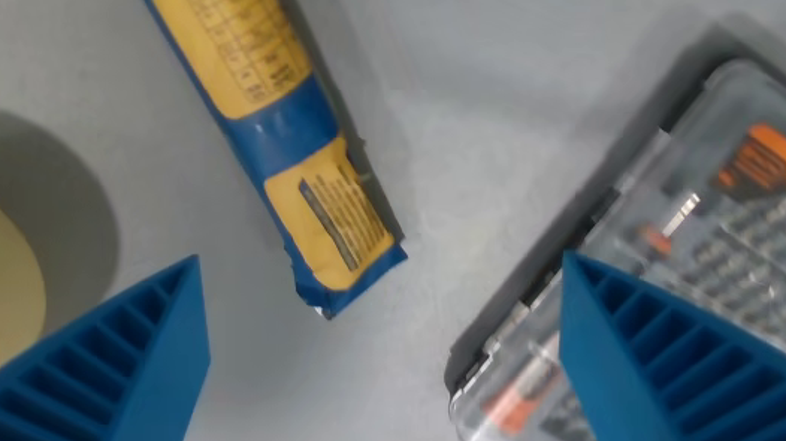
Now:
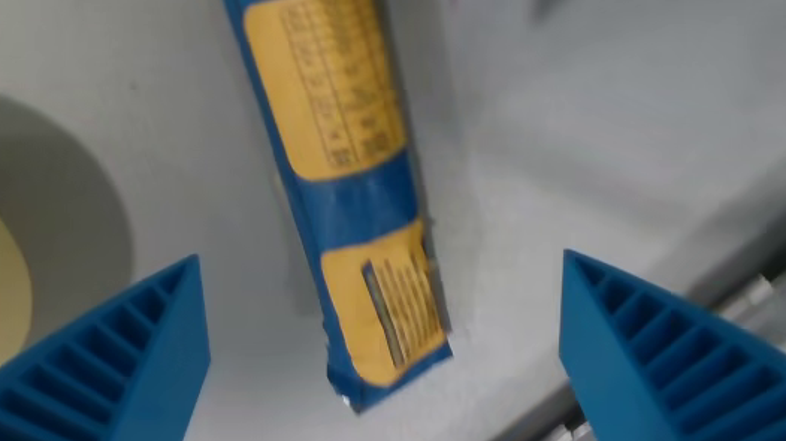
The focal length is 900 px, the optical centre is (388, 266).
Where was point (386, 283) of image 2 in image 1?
[323, 196]
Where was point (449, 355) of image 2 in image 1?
[404, 257]
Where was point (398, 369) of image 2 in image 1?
[354, 273]
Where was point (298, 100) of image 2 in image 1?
[208, 51]
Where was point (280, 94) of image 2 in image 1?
[193, 49]
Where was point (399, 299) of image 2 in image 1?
[339, 209]
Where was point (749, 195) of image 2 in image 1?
[633, 59]
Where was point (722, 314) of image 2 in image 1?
[632, 171]
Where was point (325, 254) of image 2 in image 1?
[266, 181]
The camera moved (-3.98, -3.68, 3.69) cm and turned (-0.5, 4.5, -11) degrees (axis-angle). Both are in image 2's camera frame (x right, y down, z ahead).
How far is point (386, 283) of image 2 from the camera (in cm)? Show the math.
Same point in image 1: (323, 196)
Lens distortion: small
Corrected for the turn = (323, 196) rotated by (0.5, -4.5, 11) degrees = (267, 170)
Shift in x = 267 − 386 = -119 px
Pixels from centre = 267 − 388 = -121 px
Depth = (focal length × move right − pixels from centre × move ahead) ÷ shift = (900 × (-3.98) − (-121) × 3.69) ÷ (-119) = (-3582 − (-446.49)) ÷ (-119) = -3135.51 ÷ (-119) = 26.3 cm
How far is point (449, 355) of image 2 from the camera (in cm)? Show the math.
Same point in image 1: (404, 257)
Lens distortion: small
Corrected for the turn = (404, 257) rotated by (0.5, -4.5, 11) degrees = (336, 246)
Shift in x = 336 − 449 = -113 px
Pixels from centre = 336 − 388 = -52 px
Depth = (focal length × move right − pixels from centre × move ahead) ÷ shift = (900 × (-3.98) − (-52) × 3.69) ÷ (-113) = (-3582 − (-191.88)) ÷ (-113) = -3390.12 ÷ (-113) = 30.0 cm
